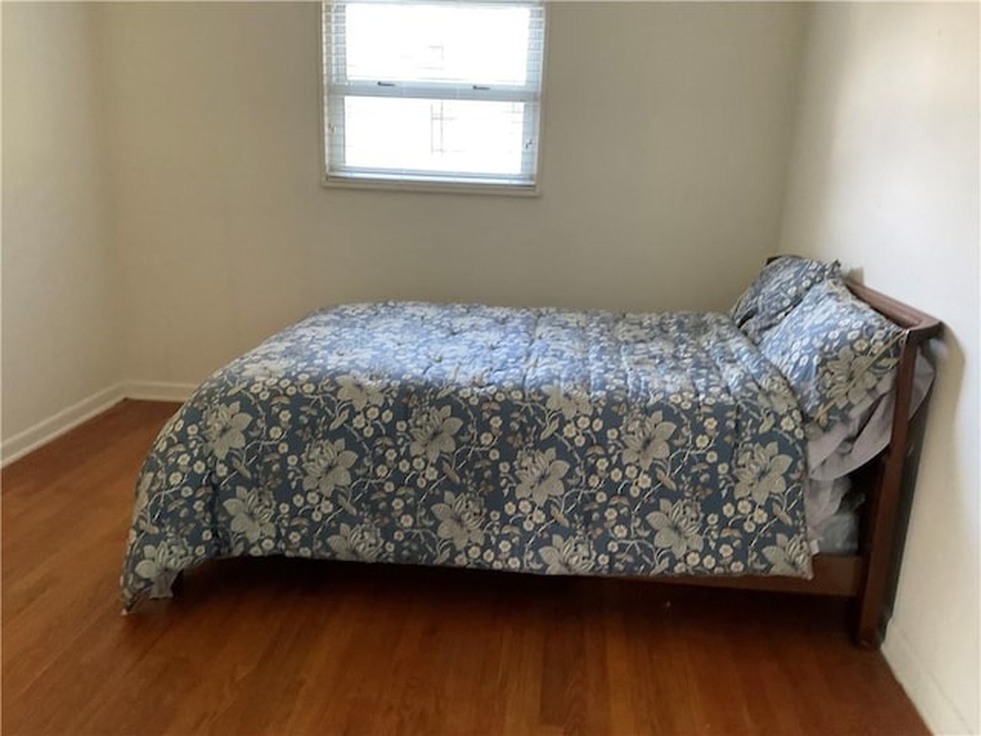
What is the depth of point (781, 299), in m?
2.60
